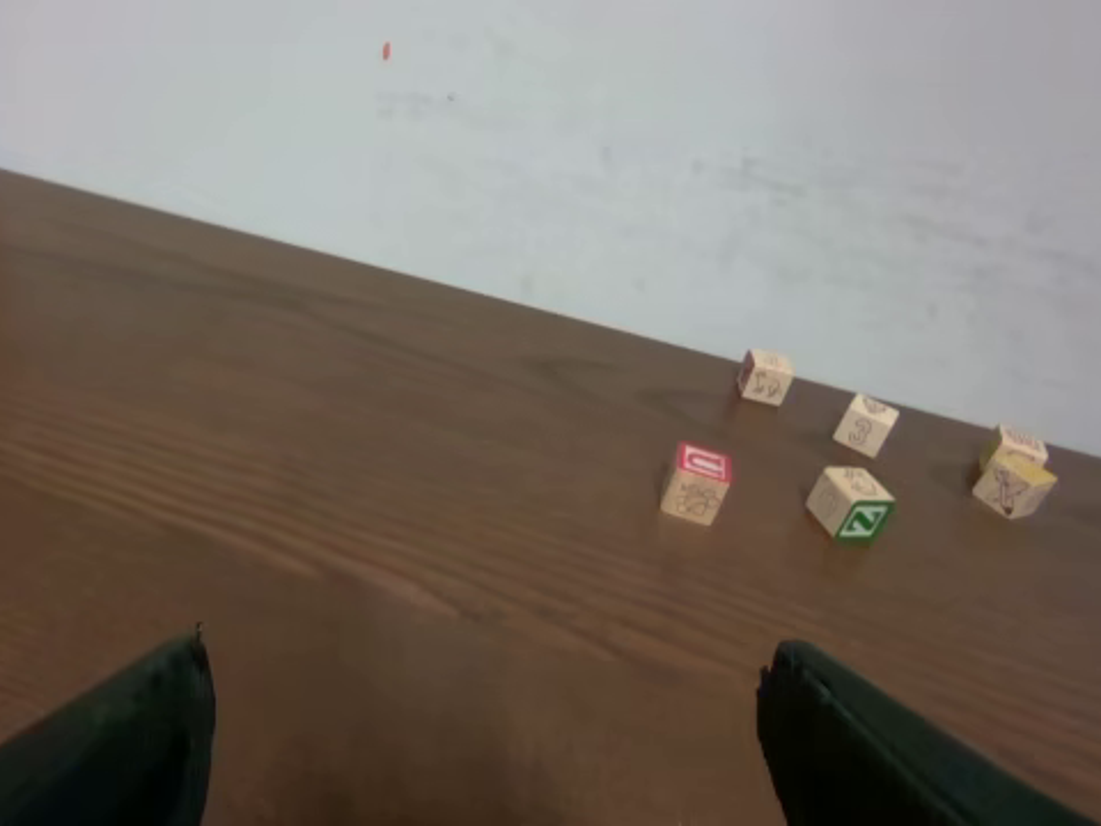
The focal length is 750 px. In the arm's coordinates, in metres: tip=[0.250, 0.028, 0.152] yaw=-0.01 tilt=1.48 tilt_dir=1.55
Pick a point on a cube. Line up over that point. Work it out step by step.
Cube: at (854, 505)
Spot straight below the gripper: below the picture
Offset right in the picture ≈ 0.236 m
Offset up in the picture ≈ 0.264 m
Picture right, in the arm's axes = (cos(yaw), sin(yaw)) = (cos(-0.01), sin(-0.01)) = (1.000, -0.010)
Picture up, in the arm's axes = (-sin(yaw), cos(yaw)) = (0.010, 1.000)
Move = offset right · picture right + offset up · picture up = 0.236 · (1.000, -0.010) + 0.264 · (0.010, 1.000) = (0.239, 0.262) m
New position = tip + move = (0.250, 0.028) + (0.239, 0.262) = (0.489, 0.290) m
Length of the move = √(0.239² + 0.262²) = 0.355 m
Lined up already (within 0.02 m)? 0.355 ≥ 0.02, so no
